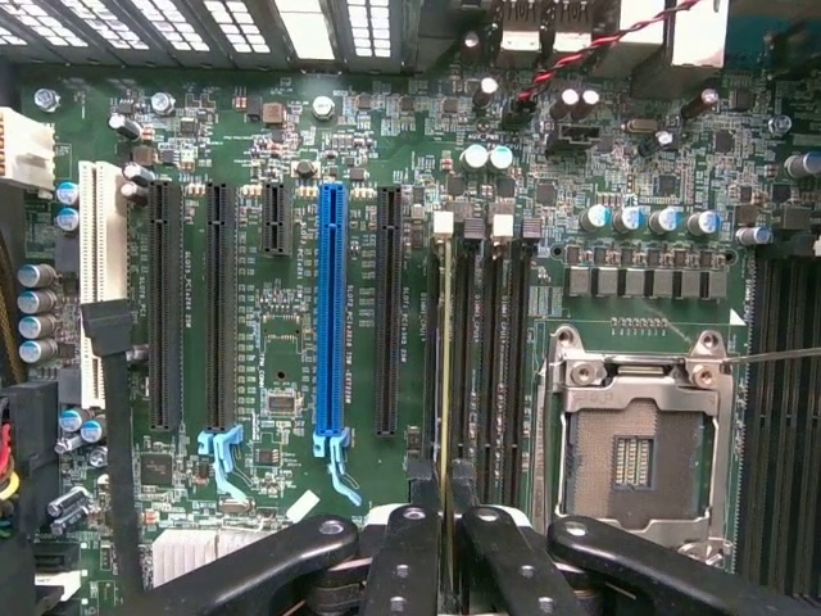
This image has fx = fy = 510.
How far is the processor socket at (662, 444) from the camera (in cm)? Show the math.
Physical span ≈ 6.7 cm
Edges: (561, 443), (730, 446)
Apparent span = √((730 - 561)² + (446 - 443)²) = 169 px
Depth = focal length · physical span / apparent span = 510 · 6.7 / 169 = 20.2 cm
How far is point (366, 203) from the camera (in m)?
0.188
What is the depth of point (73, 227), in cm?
17.8
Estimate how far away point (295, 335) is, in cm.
19.0
